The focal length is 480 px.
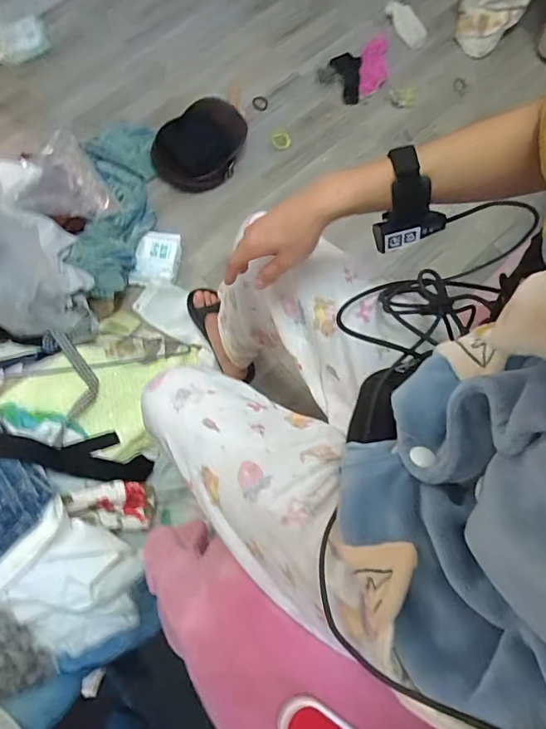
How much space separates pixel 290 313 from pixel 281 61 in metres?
0.994

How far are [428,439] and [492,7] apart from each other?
4.552 feet

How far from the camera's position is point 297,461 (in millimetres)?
527

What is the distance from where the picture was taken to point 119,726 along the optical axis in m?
0.593

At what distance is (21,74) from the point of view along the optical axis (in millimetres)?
1289

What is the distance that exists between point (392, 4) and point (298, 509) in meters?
1.443

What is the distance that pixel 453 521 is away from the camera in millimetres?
368

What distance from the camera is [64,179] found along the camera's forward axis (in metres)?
1.157

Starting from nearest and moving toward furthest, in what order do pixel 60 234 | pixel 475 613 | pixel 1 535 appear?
1. pixel 475 613
2. pixel 1 535
3. pixel 60 234

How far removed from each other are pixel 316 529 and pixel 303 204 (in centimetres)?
32.3

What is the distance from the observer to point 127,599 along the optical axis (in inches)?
32.56

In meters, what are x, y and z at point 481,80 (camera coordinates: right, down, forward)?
(0.566, -0.769, 1.292)

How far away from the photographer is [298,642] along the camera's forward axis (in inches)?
20.37

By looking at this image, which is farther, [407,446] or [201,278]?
[201,278]

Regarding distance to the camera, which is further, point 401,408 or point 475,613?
point 401,408

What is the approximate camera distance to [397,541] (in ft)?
1.240

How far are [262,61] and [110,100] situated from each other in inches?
17.31

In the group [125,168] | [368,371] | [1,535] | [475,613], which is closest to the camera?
[475,613]

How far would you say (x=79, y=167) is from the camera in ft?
3.823

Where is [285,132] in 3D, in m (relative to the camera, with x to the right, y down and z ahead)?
(0.033, -0.596, 1.224)

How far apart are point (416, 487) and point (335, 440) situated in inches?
6.97

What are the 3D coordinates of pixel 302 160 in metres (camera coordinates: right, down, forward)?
(0.076, -0.525, 1.228)

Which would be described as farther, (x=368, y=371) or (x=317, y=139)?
(x=317, y=139)
